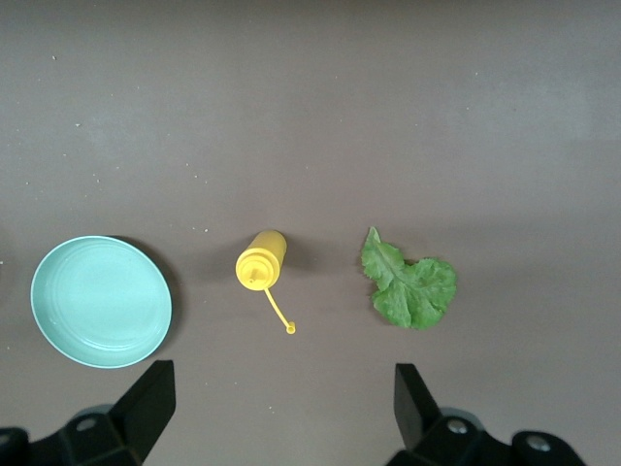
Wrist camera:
Horizontal direction for moving the squeeze bottle seen at (x=262, y=262) to the lettuce leaf seen at (x=408, y=287)? (left/right)

Right.

Does the gripper undershoot the lettuce leaf seen at (x=408, y=287) with its fingertips when it advances 0.2 metres in its pointing direction? True or false?

True.

